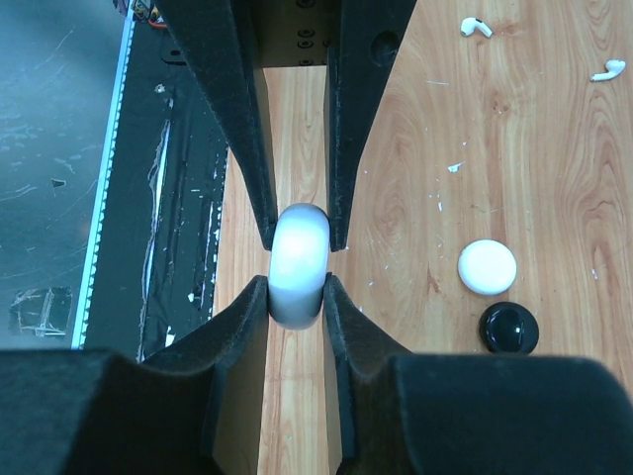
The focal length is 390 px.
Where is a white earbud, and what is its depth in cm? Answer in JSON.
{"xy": [471, 24], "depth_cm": 39.7}
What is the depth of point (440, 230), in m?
0.365
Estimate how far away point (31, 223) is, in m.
0.379
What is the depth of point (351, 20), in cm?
9.7
